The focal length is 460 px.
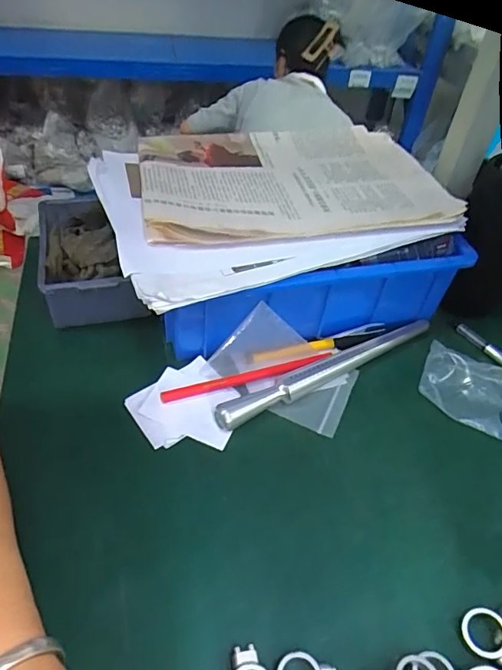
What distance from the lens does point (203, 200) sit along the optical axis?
1.326 ft

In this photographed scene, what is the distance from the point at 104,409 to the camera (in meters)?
0.37

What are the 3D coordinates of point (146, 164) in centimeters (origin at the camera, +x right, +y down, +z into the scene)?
(-9.9, -16.2, 44.4)

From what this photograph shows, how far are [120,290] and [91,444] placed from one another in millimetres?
136

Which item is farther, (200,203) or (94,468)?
(200,203)

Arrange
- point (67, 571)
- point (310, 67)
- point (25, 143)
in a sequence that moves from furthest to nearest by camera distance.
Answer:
point (25, 143)
point (310, 67)
point (67, 571)

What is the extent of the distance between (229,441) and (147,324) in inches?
5.79

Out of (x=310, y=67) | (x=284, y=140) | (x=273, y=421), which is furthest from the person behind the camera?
(x=310, y=67)

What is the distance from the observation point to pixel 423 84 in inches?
58.97

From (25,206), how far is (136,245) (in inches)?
61.08

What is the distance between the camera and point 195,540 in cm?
30.8

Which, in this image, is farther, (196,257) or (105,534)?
(196,257)

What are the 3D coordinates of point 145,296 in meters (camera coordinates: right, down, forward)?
(-0.076, -0.028, 0.335)

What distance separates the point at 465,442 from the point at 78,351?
13.36 inches

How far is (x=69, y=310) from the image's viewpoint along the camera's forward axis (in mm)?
411

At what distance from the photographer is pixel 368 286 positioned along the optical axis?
40.8cm

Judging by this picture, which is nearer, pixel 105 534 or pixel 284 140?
pixel 105 534

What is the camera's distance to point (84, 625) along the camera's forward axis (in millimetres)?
263

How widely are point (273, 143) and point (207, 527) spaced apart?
1.276ft

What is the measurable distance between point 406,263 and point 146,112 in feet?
6.46

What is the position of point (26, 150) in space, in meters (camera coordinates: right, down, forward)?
(-1.076, -0.881, 2.227)

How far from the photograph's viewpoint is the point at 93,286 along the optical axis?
1.304 ft

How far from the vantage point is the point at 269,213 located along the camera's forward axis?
1.333 feet
